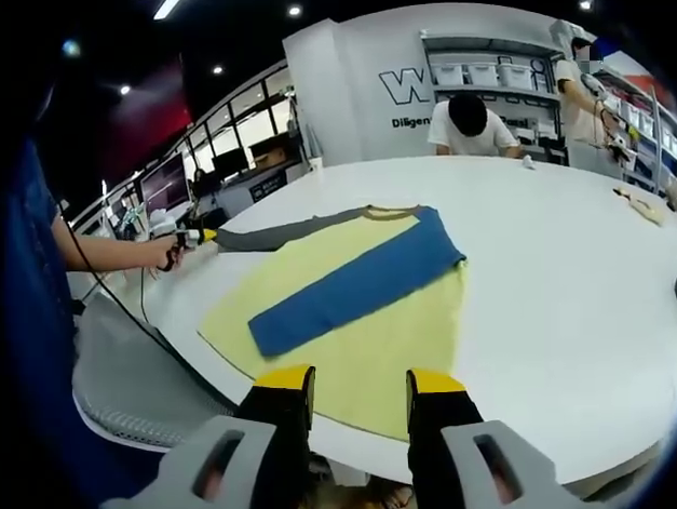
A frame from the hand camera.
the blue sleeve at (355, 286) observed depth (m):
0.32
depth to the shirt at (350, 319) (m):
0.27
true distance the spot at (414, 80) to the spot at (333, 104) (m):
1.10
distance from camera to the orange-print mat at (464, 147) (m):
Not in the image.
